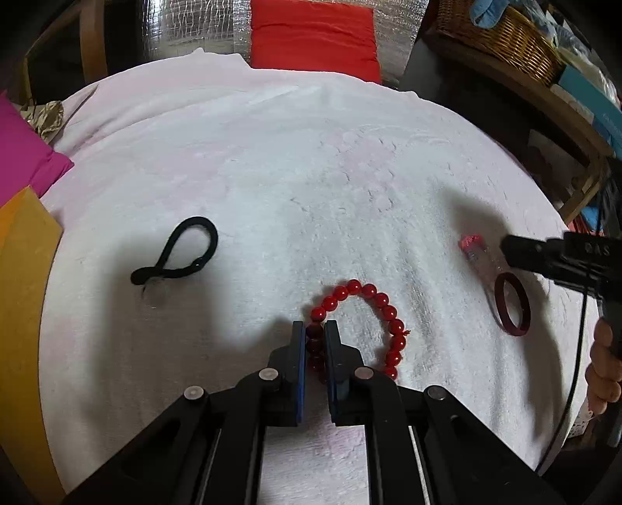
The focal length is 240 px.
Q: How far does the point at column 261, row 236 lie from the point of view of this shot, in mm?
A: It's 154 mm away.
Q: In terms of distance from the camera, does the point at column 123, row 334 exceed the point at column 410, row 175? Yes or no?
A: no
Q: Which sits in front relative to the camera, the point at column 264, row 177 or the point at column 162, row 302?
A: The point at column 162, row 302, it seems.
